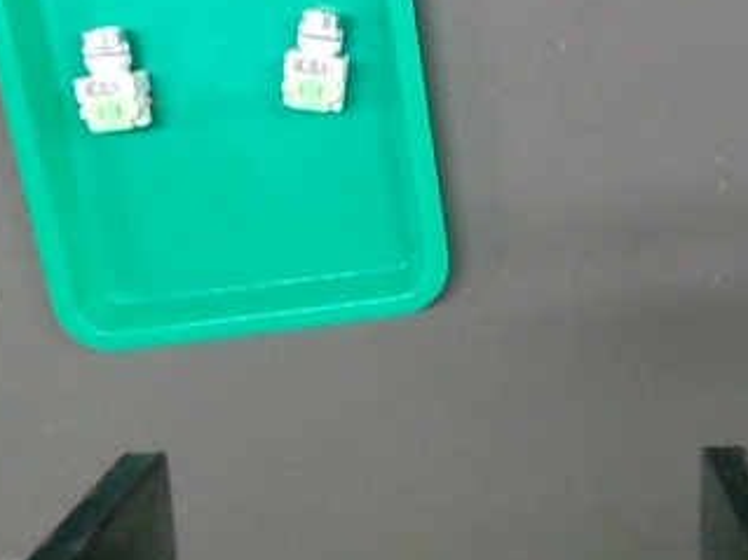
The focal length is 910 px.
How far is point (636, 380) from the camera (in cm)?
65.1
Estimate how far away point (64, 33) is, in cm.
58.6
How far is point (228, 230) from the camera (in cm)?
61.7
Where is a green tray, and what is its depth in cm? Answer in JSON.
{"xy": [238, 216], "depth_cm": 61.6}
